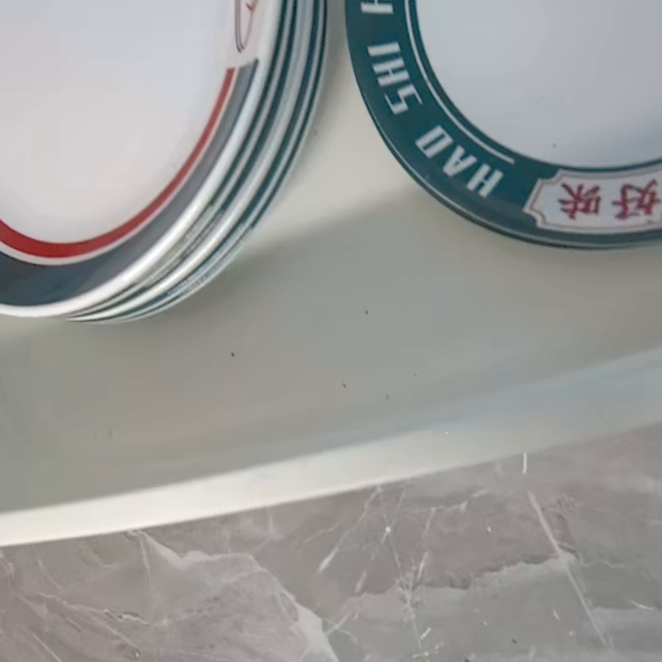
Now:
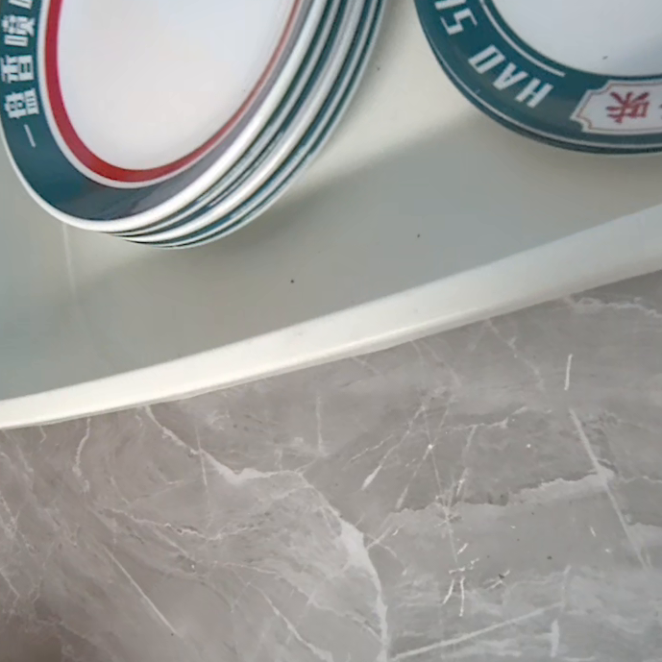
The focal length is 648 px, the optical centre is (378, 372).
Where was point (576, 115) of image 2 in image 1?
[528, 208]
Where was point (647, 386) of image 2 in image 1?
[604, 471]
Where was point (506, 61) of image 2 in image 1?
[454, 144]
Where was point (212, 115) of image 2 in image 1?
[143, 186]
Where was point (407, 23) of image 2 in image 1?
[345, 87]
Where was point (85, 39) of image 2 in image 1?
out of view
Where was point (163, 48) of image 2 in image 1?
[77, 104]
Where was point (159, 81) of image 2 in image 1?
[74, 140]
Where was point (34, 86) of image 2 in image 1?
out of view
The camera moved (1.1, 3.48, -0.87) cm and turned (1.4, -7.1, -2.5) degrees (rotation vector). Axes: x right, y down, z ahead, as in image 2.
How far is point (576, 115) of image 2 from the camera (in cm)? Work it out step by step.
Same point in image 1: (528, 208)
Lens distortion: small, but non-square pixels can throw off triangulation
Estimated depth ~ 20.0 cm
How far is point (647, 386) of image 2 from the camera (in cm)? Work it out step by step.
Same point in image 1: (604, 471)
Lens distortion: small
Corrected for the turn = (604, 471) rotated by (-1.4, 7.1, 2.5) degrees = (695, 505)
Shift in y = 505 - 386 = 119 px
Pixels from centre = 505 - 372 = 133 px
Depth = (focal length * move down - pixels from centre * move ahead) / shift = (648 * 3.48 - 133 * (-0.87)) / 119 = (2255.04 - (-115.71)) / 119 = 2370.75 / 119 = 19.9 cm
